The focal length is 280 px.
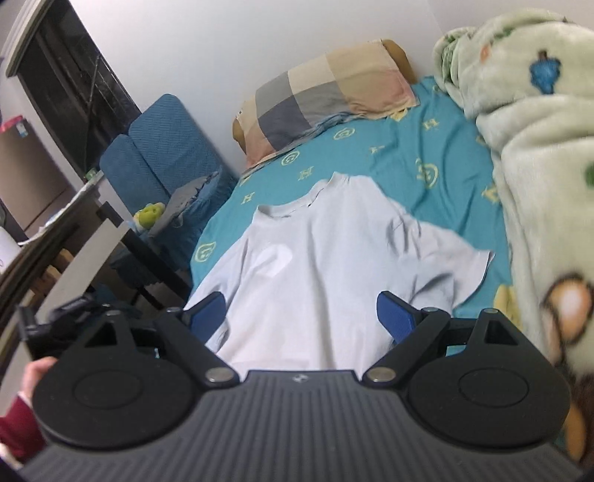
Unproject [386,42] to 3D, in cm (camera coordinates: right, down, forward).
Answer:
(35.6, -79.7, 93.2)

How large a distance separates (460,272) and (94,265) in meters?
0.911

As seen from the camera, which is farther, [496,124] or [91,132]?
[91,132]

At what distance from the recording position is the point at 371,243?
1.270 feet

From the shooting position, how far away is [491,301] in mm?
250

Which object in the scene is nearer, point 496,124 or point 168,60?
point 496,124

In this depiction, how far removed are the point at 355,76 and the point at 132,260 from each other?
50.95 inches

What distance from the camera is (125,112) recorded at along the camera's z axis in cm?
130.4

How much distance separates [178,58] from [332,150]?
99.7 cm

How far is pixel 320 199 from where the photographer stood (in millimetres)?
552

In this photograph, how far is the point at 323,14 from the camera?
3.084 feet

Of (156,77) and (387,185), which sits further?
(156,77)

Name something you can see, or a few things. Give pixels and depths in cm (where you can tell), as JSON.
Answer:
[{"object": "blue chair", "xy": [163, 148], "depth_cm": 130.9}, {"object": "pale fleece blanket", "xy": [538, 156]}, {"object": "checked pillow", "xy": [330, 92], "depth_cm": 93.1}, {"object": "white T-shirt", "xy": [327, 267], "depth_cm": 40.1}, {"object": "teal bedsheet", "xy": [438, 148], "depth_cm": 53.1}]

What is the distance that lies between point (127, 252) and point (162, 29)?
114.9cm

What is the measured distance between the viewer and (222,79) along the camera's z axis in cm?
115.8

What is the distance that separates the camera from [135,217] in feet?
4.182

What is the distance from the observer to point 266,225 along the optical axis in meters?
0.589

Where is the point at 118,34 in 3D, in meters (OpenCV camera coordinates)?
(-1.001, -1.069, 0.957)
